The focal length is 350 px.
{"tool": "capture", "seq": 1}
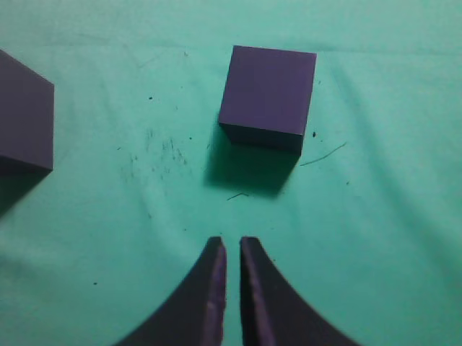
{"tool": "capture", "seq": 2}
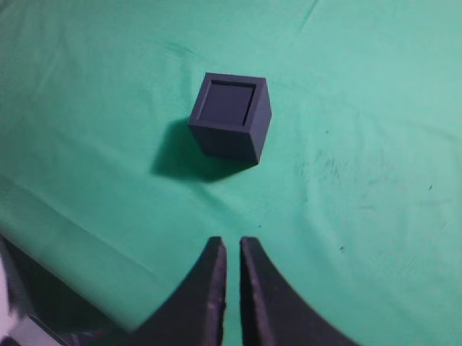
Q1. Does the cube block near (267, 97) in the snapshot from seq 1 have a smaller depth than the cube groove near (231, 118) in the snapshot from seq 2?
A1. yes

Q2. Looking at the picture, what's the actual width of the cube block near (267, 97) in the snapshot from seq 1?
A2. about 57mm

